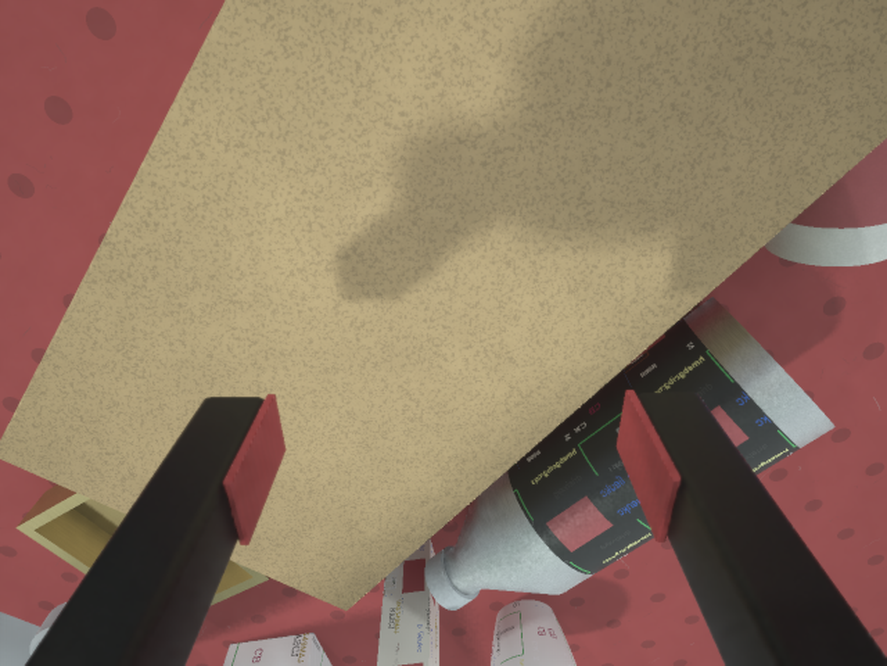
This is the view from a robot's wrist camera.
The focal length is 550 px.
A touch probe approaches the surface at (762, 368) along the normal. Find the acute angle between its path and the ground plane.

47°

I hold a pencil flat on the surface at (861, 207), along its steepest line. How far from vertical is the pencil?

76°

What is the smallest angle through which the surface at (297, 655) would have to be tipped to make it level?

90°

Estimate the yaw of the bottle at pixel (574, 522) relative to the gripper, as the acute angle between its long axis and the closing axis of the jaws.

46°

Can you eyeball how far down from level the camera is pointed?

60°

